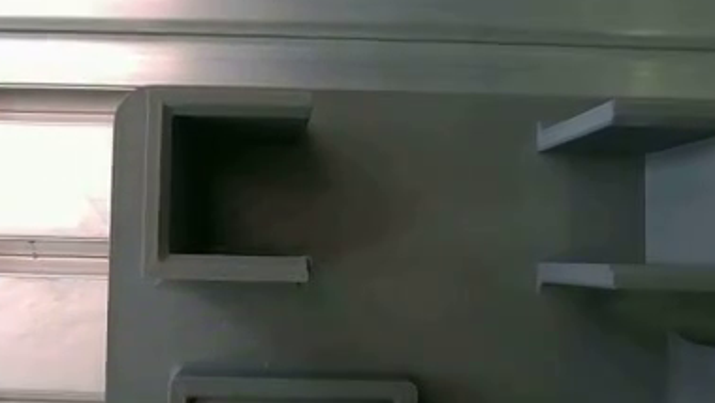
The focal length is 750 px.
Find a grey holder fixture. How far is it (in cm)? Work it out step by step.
Position in the image: (702, 234)
Edge pixels: (654, 102), (654, 289)
Span in the image = 289 − 102 = 187 px
Real span ≈ 3.8 cm
Depth = focal length × real span ÷ span in the image = 750 × 3.8 ÷ 187 = 15.2 cm
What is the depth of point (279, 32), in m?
0.198
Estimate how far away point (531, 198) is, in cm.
18.8
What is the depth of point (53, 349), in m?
0.195
